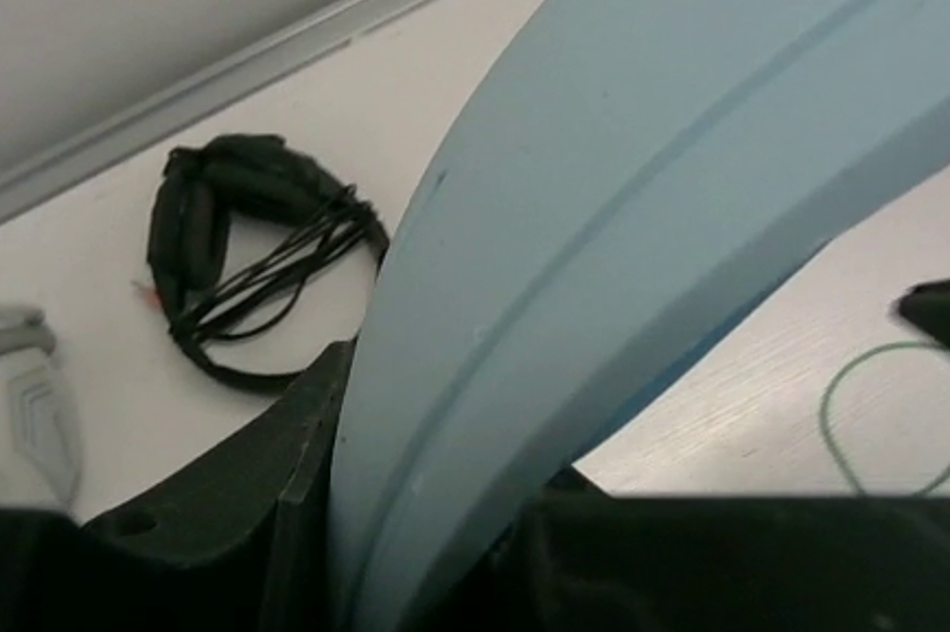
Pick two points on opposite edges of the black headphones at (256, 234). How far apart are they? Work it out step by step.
True size ≈ 15.5 cm
Endpoints: (176, 343), (311, 160)
Size in pixels = √((311 − 176)² + (343 − 160)²) = 227 px
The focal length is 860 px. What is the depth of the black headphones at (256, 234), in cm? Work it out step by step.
Distance from the camera = focal length × true size / size in pixels = 860 × 15.5 / 227 = 58.7 cm
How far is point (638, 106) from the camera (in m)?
0.069
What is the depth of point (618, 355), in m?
0.063
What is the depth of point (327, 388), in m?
0.119
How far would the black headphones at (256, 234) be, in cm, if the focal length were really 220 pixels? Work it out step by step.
Distance from the camera = focal length × true size / size in pixels = 220 × 15.5 / 227 = 15.0 cm
